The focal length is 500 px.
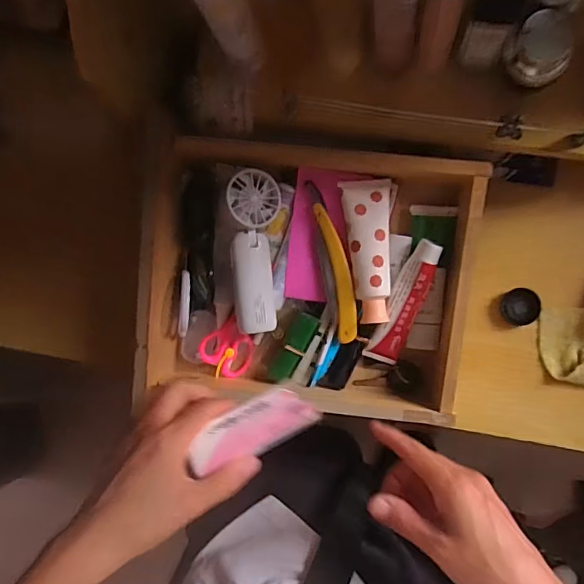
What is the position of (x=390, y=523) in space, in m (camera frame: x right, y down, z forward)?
(0.065, 0.153, 0.315)

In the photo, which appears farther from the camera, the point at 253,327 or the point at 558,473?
the point at 558,473

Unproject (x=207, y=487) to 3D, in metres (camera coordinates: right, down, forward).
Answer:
(-0.055, 0.127, 0.315)

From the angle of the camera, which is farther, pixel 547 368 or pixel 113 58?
pixel 547 368

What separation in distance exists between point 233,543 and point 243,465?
0.11 meters

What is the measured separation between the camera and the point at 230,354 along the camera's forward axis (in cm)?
52.6

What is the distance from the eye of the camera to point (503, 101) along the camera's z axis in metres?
0.45

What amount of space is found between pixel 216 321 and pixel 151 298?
0.09 metres

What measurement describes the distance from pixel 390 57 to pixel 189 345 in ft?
1.10

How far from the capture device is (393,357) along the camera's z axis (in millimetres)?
515

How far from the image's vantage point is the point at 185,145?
0.49 m

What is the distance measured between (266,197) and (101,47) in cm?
17.8

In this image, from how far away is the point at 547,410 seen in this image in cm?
51.0

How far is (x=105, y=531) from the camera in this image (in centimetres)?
28.7

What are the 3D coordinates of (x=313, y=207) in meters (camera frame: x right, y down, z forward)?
(0.021, -0.084, 0.505)

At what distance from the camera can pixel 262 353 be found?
0.53 m

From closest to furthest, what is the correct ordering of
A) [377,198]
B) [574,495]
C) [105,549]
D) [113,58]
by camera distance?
[105,549], [113,58], [377,198], [574,495]

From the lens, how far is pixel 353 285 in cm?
49.7

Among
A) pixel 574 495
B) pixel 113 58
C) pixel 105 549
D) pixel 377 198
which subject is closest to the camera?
pixel 105 549

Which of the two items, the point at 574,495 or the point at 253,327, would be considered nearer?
the point at 253,327

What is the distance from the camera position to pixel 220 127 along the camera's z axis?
49.5 cm

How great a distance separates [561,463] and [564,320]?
2.243 feet

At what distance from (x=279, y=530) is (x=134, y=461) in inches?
6.03
